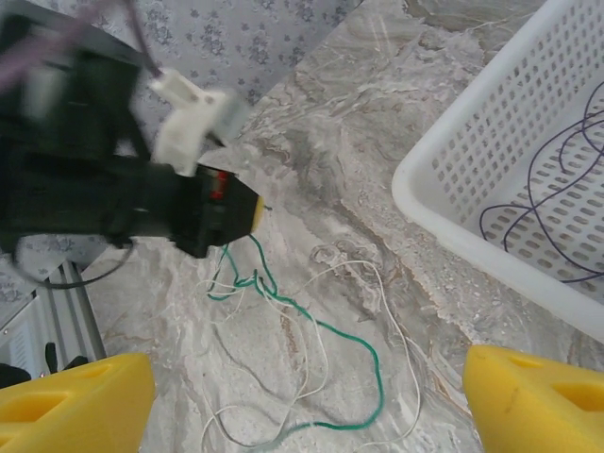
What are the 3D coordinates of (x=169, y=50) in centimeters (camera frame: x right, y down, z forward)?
(-20.3, -26.7, 55.4)

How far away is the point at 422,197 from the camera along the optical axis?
0.27 metres

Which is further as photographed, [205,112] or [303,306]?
[303,306]

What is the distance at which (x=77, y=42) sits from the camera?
0.591 ft

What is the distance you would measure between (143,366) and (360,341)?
0.874ft

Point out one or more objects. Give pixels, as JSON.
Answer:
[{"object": "green cable", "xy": [374, 355]}, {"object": "white wires", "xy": [324, 365]}]

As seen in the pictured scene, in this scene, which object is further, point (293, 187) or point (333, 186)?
point (293, 187)

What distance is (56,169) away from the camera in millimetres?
203

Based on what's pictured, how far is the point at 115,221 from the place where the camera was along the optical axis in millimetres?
238

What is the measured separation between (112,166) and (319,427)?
0.26m

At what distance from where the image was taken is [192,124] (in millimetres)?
271

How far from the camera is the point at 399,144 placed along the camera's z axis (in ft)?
1.41

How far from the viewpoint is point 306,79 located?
1.908ft

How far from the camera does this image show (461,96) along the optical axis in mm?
283

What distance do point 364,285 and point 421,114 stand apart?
22.3 cm

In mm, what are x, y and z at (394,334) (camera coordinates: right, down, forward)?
(80, 94, 321)

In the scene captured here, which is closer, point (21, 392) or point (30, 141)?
point (21, 392)

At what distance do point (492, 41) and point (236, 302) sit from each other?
0.44 m
